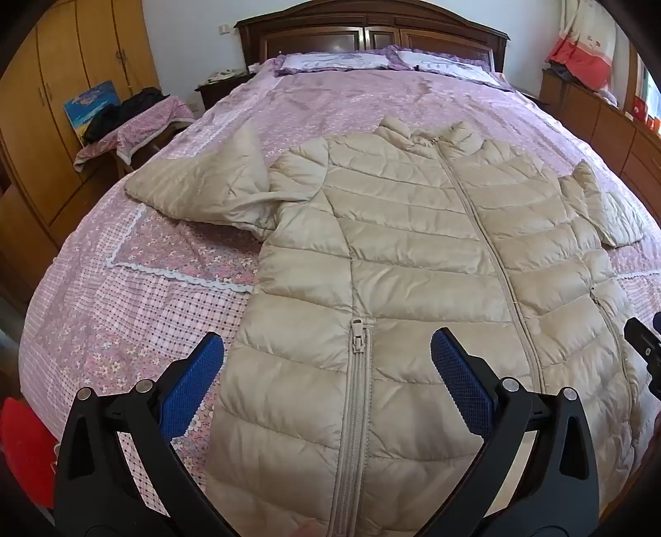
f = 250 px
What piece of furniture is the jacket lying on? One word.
Bed
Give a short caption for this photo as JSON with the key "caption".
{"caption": "A beige puffer jacket spread out on a bed in front of robot grippers"}
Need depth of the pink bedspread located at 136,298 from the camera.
Somewhere near 206 mm.
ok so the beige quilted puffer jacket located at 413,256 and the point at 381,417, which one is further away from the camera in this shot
Probably the beige quilted puffer jacket located at 413,256.
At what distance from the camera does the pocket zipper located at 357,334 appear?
About 160 mm.
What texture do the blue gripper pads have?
small raised dots
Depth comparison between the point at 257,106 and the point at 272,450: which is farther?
The point at 257,106 is more distant.
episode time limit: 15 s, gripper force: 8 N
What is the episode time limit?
15 s
